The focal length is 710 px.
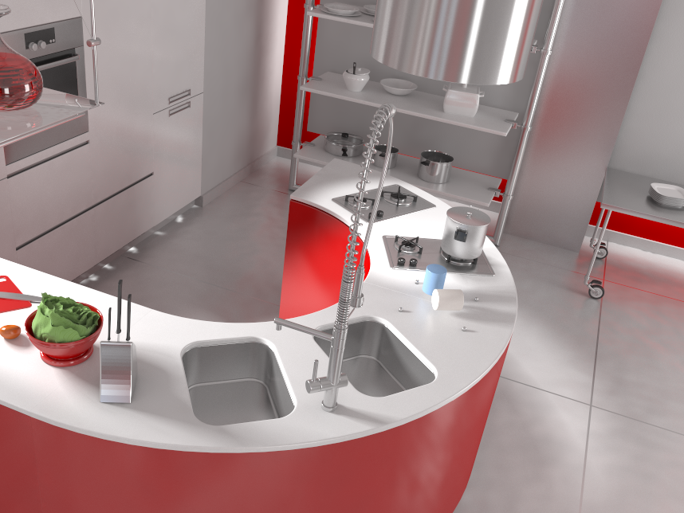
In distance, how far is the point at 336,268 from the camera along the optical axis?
3.46m

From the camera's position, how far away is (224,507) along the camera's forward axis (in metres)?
2.07

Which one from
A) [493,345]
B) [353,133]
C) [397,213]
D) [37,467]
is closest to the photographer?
[37,467]

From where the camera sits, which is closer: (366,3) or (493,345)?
(493,345)

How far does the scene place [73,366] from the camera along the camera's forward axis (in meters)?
2.17

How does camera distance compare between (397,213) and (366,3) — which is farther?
(366,3)

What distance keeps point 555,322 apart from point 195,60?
2.84 meters

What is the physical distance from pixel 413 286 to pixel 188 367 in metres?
0.97

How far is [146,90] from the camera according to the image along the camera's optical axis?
418 centimetres

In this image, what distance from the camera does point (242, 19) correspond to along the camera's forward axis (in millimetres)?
5065

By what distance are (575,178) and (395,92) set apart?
56.2 inches

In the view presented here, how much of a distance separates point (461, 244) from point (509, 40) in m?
0.83

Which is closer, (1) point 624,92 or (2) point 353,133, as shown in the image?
(1) point 624,92

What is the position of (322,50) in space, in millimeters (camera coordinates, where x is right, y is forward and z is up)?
(-151, 5449, 1580)

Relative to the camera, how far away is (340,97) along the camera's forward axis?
494 centimetres

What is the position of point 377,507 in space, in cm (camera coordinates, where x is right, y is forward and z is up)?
(12, 230, -82)

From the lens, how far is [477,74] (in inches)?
105

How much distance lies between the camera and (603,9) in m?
4.60

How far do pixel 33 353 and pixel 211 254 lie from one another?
246 cm

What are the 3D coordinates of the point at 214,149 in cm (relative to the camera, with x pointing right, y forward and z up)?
(-94, 519, 79)

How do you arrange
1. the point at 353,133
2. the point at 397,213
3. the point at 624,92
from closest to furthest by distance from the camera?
the point at 397,213 < the point at 624,92 < the point at 353,133

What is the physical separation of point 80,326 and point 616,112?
3.97 m

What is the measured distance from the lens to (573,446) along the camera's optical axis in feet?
11.3
